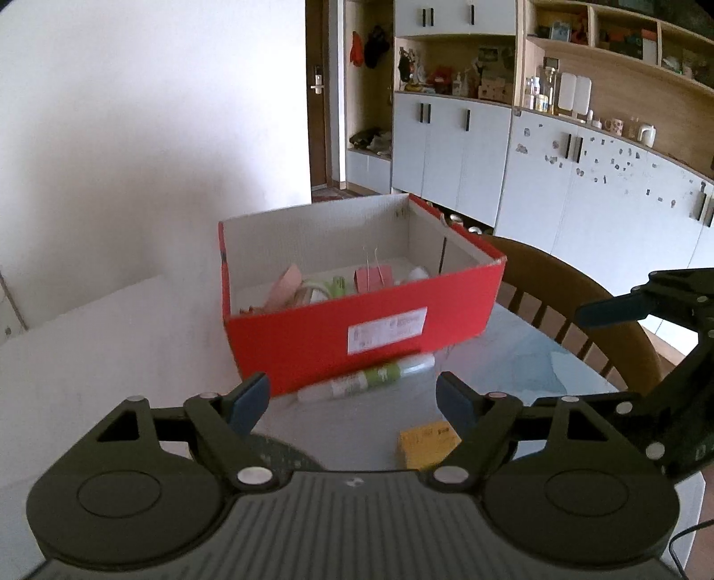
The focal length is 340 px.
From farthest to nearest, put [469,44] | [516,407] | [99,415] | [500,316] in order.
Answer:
1. [469,44]
2. [500,316]
3. [99,415]
4. [516,407]

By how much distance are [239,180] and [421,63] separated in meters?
1.860

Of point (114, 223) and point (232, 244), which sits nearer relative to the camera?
point (232, 244)

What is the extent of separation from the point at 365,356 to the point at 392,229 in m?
0.235

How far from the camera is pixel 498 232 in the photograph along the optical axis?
1901 mm

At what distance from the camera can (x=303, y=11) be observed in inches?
33.64

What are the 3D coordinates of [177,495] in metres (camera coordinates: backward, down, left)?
(-0.046, 0.036, 0.031)

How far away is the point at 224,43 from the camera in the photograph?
784mm

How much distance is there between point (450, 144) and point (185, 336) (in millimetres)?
2034

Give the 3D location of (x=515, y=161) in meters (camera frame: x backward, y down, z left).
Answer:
(-1.605, -0.752, -0.911)

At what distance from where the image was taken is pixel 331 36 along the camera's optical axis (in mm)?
2180

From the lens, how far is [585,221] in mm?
1408

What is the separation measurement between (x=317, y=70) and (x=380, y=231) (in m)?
2.681

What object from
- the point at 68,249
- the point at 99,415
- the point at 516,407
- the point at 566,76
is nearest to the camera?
the point at 516,407

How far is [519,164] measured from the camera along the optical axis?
5.217ft

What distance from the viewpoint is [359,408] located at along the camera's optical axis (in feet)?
0.959

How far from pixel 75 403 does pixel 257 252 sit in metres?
0.305

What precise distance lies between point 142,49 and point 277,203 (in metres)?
0.784

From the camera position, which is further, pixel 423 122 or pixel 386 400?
pixel 423 122

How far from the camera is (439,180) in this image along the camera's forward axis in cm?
212.3

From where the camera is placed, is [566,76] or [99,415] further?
[566,76]

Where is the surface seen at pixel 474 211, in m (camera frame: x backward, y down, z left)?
(-1.995, -0.542, -0.775)

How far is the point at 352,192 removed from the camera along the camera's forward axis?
9.481 feet
